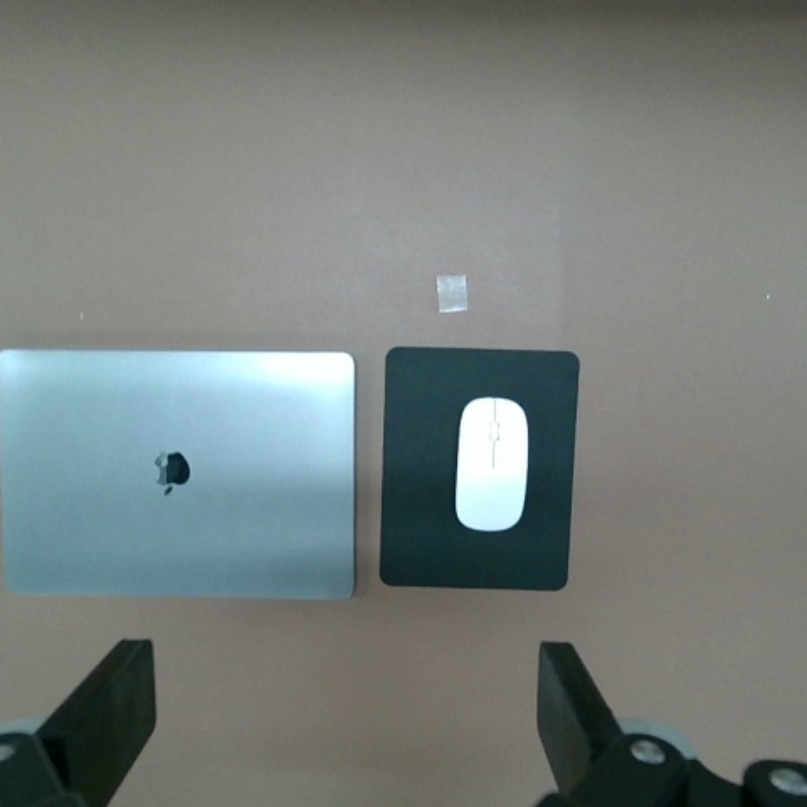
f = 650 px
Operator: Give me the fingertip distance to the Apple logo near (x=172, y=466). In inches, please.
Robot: 16.7
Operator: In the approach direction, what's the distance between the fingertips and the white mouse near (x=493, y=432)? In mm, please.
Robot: 392
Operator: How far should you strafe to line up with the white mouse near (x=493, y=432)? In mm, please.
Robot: right: 98
